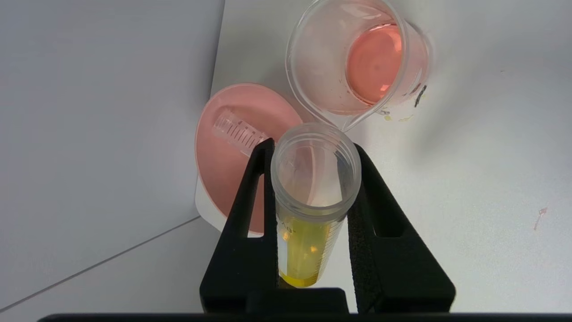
estimated depth of the surface at (62,179) (cm):
27.6
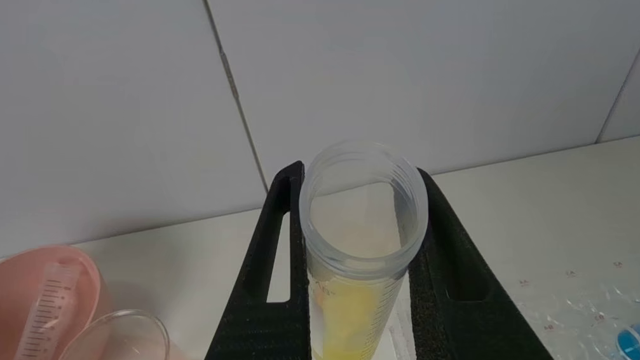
estimated depth of the surface at (6,163) (cm):
39.5
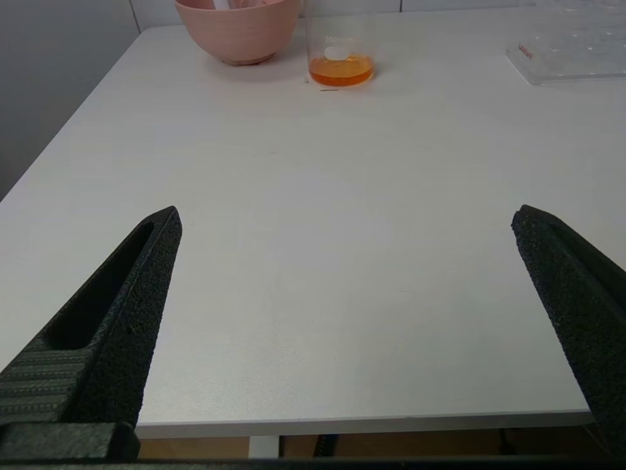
estimated depth of the surface at (588,187) (cm):
31.5
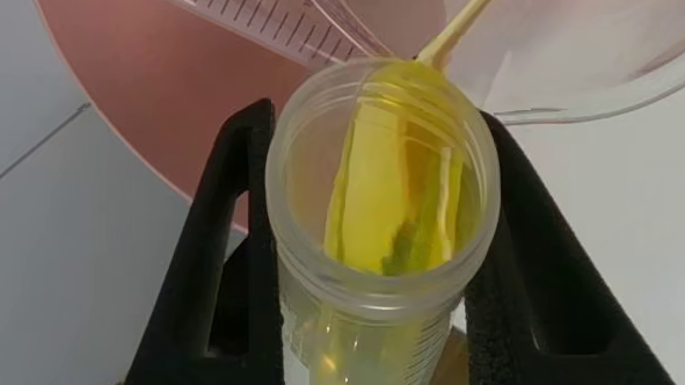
estimated depth of the pink bowl at pixel (123,52) (cm):
28.2
